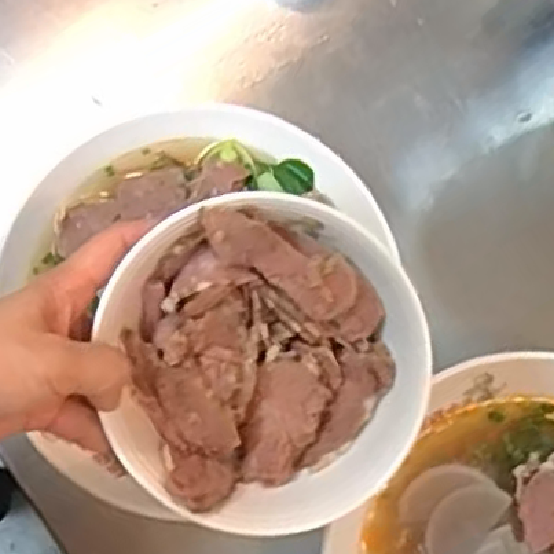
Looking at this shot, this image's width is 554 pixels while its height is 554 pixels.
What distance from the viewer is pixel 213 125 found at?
0.516m

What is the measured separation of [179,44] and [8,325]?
0.339 metres

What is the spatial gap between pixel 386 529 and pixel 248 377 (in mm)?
146

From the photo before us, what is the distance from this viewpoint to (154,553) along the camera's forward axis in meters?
0.539

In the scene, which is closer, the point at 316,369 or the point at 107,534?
the point at 316,369

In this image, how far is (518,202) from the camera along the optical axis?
697 millimetres

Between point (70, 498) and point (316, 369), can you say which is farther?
point (70, 498)

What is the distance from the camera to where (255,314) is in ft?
1.331

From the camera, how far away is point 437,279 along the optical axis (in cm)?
73.7

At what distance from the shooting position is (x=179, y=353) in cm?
37.9

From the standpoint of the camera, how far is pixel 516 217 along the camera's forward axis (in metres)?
0.703

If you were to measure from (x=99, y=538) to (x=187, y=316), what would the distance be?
22.1 centimetres

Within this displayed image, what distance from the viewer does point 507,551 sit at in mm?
478

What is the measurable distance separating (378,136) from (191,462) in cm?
29.0

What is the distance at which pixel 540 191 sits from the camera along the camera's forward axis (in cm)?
68.8

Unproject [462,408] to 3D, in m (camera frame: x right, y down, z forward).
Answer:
(0.101, 0.071, 0.497)

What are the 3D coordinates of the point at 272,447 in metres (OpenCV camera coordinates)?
(-0.003, 0.077, 0.405)

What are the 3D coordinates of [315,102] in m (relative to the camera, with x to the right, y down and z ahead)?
(0.026, -0.122, 0.601)

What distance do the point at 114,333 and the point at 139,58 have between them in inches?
11.67

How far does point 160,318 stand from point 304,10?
12.68 inches
